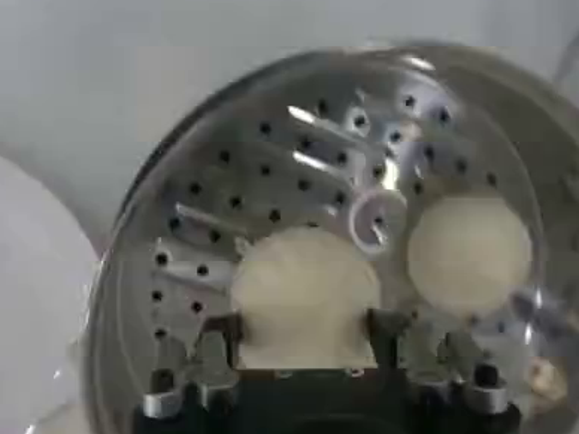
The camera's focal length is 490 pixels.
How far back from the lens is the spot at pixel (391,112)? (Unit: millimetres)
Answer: 288 millimetres
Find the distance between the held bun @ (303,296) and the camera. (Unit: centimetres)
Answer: 19.1 centimetres
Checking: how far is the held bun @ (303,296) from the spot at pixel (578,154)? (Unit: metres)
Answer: 0.168 metres
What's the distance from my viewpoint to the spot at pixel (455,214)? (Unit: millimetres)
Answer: 281 millimetres
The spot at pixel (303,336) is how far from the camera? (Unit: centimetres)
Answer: 19.1 centimetres
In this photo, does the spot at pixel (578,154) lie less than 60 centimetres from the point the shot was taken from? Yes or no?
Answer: yes
